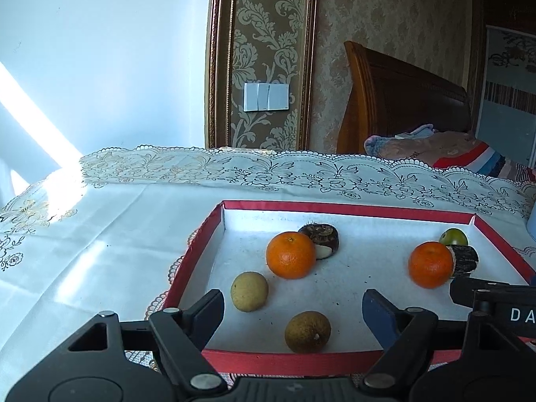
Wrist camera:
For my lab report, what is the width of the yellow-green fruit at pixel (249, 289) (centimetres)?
About 2.8cm
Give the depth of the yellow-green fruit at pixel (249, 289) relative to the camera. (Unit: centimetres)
About 20.8cm
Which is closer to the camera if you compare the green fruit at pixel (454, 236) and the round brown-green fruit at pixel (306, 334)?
The round brown-green fruit
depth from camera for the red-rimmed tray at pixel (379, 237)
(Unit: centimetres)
About 32.5cm
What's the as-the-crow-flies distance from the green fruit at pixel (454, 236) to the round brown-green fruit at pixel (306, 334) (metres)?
About 0.202m
